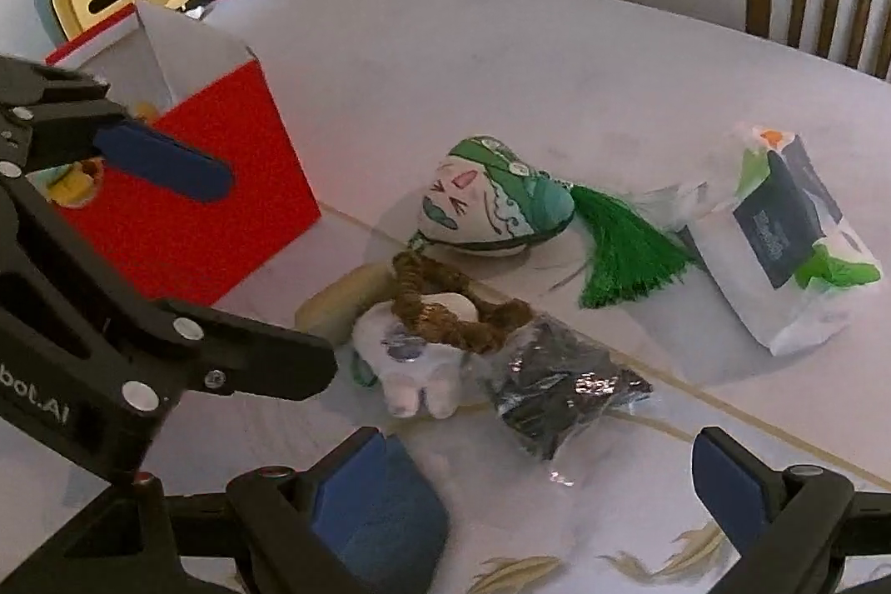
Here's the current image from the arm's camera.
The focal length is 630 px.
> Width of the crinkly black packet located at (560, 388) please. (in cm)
It measures about 4.8 cm.
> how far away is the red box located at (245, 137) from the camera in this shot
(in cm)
Roughly 27.2 cm from the viewpoint.
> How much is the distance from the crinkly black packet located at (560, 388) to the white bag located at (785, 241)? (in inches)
Best guess: 4.4 in.
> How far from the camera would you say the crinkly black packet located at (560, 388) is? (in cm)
Roughly 22.1 cm.
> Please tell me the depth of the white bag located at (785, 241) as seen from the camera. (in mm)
It's roughly 244 mm from the lens.
